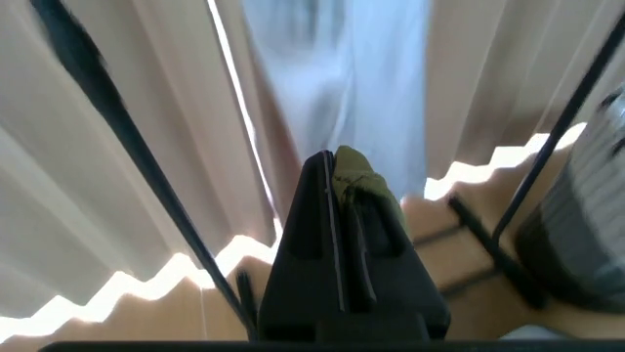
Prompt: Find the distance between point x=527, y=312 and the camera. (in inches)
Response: 32 in.

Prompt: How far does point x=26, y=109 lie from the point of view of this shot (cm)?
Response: 49 cm.

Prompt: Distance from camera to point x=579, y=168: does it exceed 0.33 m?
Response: Yep.

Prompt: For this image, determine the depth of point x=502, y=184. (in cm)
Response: 105 cm.

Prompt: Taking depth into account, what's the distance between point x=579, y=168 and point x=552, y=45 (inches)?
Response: 11 in.

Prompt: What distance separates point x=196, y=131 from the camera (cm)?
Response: 64 cm.

